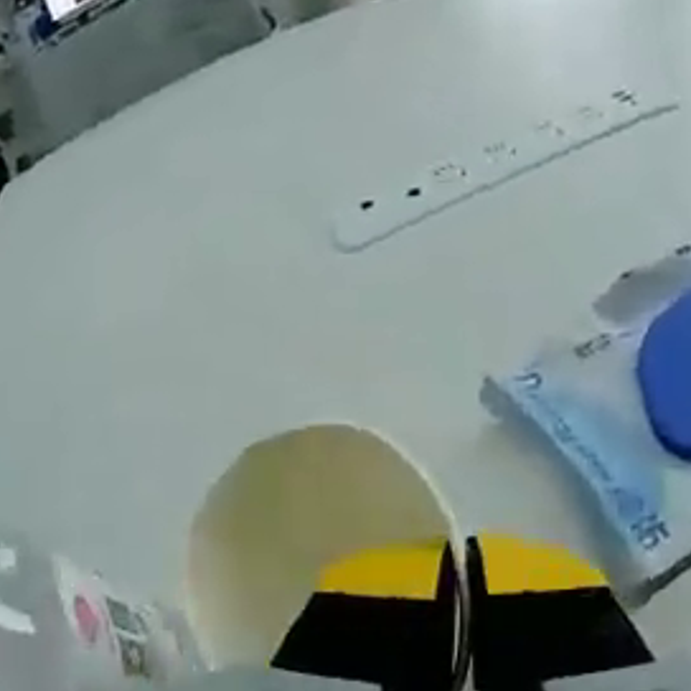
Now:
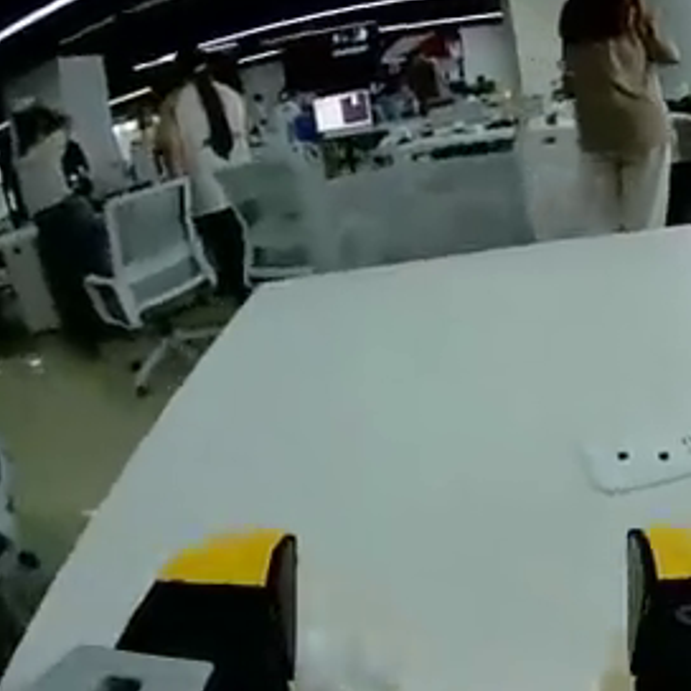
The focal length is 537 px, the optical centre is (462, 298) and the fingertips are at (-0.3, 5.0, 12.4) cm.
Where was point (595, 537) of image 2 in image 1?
[345, 298]
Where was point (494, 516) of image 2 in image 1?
[235, 317]
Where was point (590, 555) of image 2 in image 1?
[343, 316]
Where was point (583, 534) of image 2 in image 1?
[332, 299]
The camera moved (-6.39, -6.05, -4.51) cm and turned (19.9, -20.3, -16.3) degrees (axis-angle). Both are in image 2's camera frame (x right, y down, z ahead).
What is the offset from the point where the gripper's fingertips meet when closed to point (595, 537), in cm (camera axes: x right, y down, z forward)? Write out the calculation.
Match in image 1: (345, 298)
Lens distortion: too large to triangulate
Estimated depth ≈ 33.1 cm
Right of the camera ≈ 9.1 cm
Down from the camera ≈ 16.2 cm
From the fingertips = (right, down, depth) − fingertips = (9.1, 16.2, 33.1) − (-0.3, 5.0, 12.4) = (9.4, 11.2, 20.7) cm
Would closing now pinch that exact spot? no
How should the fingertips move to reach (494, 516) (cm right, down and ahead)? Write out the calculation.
Match in image 1: (235, 317)
Lens distortion: too large to triangulate
Estimated depth ≈ 36.6 cm
Right of the camera ≈ 2.3 cm
Down from the camera ≈ 15.8 cm
From the fingertips = (right, down, depth) − fingertips = (2.3, 15.8, 36.6) − (-0.3, 5.0, 12.4) = (2.6, 10.8, 24.2) cm
Would closing now pinch that exact spot? no
